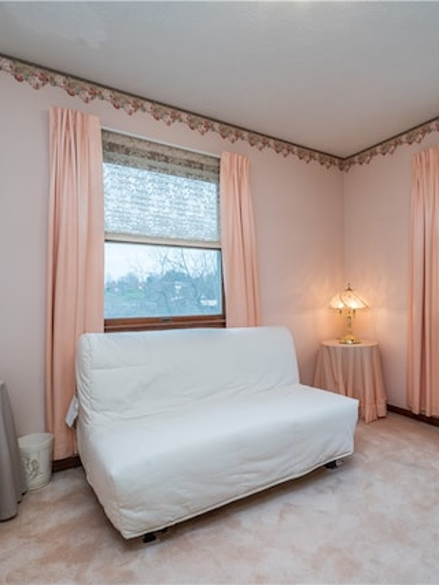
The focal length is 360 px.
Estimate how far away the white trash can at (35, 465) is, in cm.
209.0
